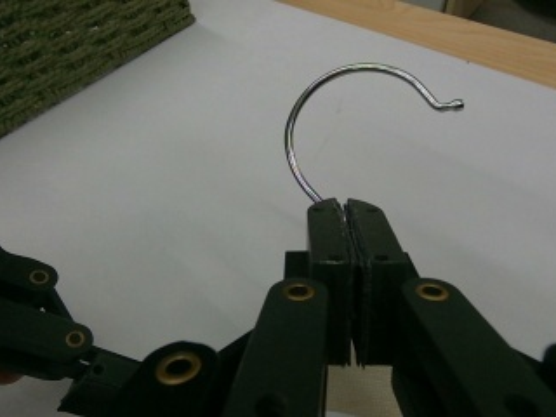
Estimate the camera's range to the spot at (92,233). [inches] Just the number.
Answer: 8.3
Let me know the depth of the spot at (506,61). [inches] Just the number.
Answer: 11.3
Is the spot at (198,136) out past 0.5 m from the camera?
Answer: No.
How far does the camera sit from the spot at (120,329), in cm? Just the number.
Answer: 17.5
